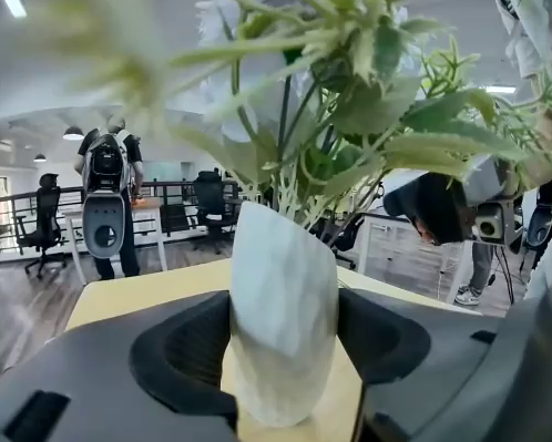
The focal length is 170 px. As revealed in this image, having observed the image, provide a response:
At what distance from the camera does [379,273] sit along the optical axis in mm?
1934

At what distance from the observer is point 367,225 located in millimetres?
1300

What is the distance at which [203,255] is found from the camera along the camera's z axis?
2.24 meters

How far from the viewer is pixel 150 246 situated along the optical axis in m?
2.38

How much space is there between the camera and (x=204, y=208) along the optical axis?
2437 millimetres

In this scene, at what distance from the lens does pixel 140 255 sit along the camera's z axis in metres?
2.05

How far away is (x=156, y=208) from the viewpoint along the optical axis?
1.54 m

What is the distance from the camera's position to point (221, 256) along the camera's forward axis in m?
2.24

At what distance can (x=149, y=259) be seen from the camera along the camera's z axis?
1.96 meters
